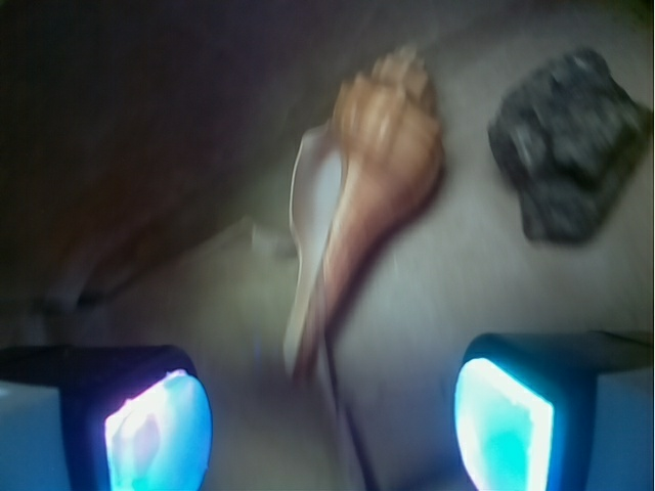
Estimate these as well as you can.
Prompt: At what distance from the camera does the point at (349, 251) appear? Roughly is fine.
Response: Approx. 83 mm

Prompt: Compute the depth of the point at (319, 296) in camera coordinates. Roughly is fine.
Response: Approx. 86 mm

Prompt: How much more depth does the point at (275, 305) have than the point at (390, 189)? Roughly is fine.
Response: Approx. 24 mm

Prompt: Compute the depth of the point at (420, 124) in camera coordinates. Roughly is fine.
Response: Approx. 71 mm

Prompt: Tell me the distance between the camera and the point at (153, 281). Roughly is fine.
Response: Approx. 122 mm

Prompt: So how far is the point at (420, 124) from the point at (319, 296)? Roughly is fine.
Response: Approx. 46 mm

